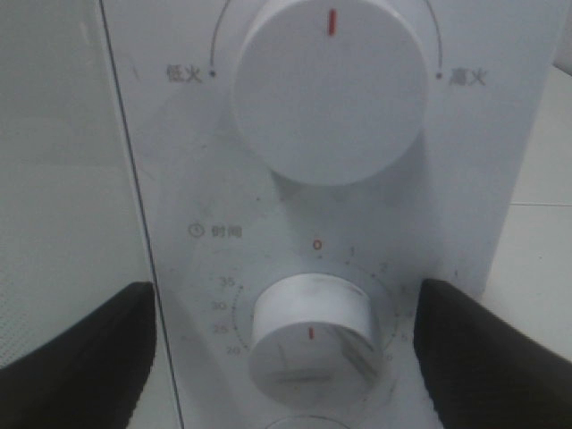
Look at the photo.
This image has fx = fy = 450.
i need the depth for the surface at [66, 391]
Reply in plain English. It's 7.3 centimetres away.
How far back from the lens is the surface at [273, 305]? Reply in plain English. 12.1 centimetres.
Estimate, in the real 3D scene, the distance from the surface at [444, 128] to the surface at [315, 232]. Reply in plain English. Roughly 4.1 centimetres.
Not the pixel distance, the real one: how far is the surface at [273, 305] from the surface at [421, 134]? Reply in plain English. About 5.9 centimetres.
Has the surface at [363, 147] got more than 3.9 centimetres of space between it and the camera? Yes.
